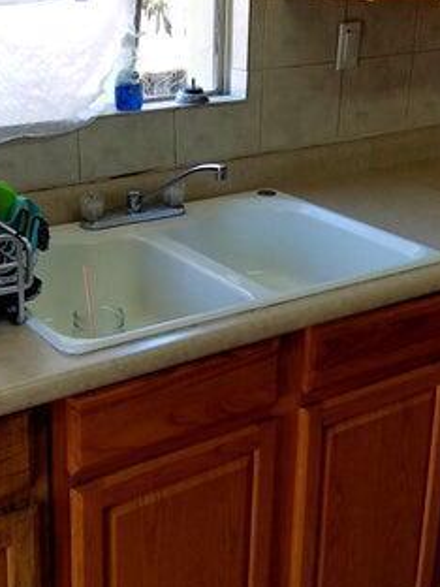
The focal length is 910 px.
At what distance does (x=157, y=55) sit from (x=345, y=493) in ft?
3.35

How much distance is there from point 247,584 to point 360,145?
114 cm

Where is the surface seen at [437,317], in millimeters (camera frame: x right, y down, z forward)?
(406, 43, 1715)

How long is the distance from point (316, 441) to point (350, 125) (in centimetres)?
94

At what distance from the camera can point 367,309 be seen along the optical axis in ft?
5.19

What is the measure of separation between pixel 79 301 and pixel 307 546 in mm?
628

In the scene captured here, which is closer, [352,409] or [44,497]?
[44,497]

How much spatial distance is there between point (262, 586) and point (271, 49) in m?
1.15

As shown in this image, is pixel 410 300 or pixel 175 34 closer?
pixel 410 300

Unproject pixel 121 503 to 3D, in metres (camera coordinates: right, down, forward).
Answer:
(-0.15, 0.32, 1.39)

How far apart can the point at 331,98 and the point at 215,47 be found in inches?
12.7

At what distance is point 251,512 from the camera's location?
1577mm

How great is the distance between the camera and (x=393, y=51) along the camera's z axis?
2263 mm

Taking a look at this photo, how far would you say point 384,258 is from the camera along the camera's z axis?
1826mm

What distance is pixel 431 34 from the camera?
7.63 feet

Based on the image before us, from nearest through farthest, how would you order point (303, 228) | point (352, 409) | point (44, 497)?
point (44, 497) → point (352, 409) → point (303, 228)

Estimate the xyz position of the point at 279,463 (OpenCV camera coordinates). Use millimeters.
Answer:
(103, 296, 1593)

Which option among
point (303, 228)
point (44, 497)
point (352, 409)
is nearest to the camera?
point (44, 497)

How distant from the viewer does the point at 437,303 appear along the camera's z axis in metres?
1.70

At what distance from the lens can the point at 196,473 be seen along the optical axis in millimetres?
1470

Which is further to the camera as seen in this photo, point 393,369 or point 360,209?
point 360,209

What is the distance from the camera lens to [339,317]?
60.8 inches

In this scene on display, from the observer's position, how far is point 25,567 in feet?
4.33
